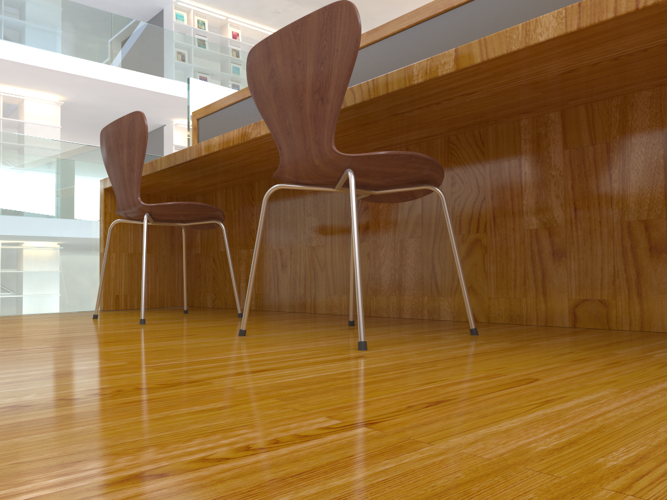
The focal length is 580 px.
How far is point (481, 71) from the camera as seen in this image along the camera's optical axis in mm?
1195

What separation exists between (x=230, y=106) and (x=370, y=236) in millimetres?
1188

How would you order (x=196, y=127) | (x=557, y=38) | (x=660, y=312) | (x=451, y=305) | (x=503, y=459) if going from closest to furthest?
(x=503, y=459) < (x=557, y=38) < (x=660, y=312) < (x=451, y=305) < (x=196, y=127)

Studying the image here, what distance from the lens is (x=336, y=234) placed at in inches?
83.7

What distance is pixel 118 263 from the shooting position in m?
2.68

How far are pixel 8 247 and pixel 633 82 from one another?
7.67 ft

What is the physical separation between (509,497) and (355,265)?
0.77 meters

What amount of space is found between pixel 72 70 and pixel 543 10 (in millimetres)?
7047

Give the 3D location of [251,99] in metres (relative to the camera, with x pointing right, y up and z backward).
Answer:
(-0.37, 0.69, -2.65)

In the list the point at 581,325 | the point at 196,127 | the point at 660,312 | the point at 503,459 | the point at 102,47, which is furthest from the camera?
the point at 102,47

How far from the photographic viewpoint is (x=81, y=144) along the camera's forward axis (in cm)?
264

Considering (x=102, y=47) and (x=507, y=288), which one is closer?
(x=507, y=288)

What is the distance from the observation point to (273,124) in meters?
1.34

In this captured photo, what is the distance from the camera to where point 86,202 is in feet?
8.69

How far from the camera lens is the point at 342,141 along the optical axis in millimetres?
1793

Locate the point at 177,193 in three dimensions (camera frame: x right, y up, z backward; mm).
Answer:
(-762, 275, -2820)

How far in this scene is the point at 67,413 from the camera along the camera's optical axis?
0.59m

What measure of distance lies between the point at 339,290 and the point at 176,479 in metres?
1.72

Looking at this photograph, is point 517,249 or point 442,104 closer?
point 442,104

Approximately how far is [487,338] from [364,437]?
80 centimetres

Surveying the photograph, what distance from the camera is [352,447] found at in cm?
46

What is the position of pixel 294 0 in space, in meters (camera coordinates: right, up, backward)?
(-0.65, 4.12, -9.53)

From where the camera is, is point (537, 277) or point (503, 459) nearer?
point (503, 459)
